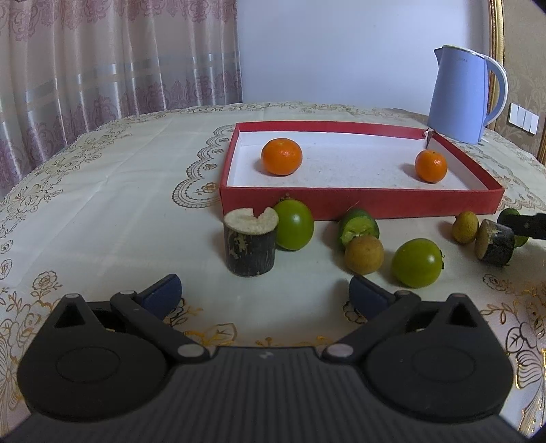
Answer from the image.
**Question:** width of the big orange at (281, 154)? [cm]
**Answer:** 4.3 cm

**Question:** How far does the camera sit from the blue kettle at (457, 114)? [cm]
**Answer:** 41.9 cm

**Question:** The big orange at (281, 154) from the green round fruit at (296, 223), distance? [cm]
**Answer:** 10.9 cm

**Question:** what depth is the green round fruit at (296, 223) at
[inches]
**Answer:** 6.6 in

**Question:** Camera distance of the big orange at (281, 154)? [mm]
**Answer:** 253 mm

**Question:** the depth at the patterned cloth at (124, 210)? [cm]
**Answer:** 22.7 cm

